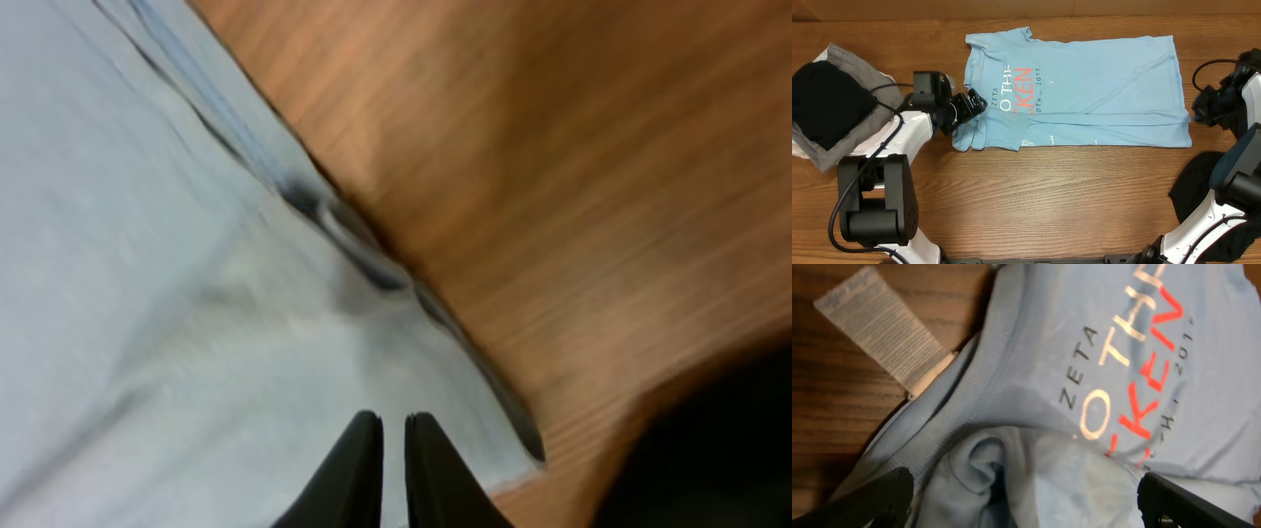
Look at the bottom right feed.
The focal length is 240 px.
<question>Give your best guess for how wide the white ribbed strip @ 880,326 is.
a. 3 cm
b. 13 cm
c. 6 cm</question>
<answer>a.</answer>
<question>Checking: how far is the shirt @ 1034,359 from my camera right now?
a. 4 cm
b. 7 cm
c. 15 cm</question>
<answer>c.</answer>
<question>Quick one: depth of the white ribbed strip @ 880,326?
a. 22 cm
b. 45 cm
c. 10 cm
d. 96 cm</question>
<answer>c.</answer>
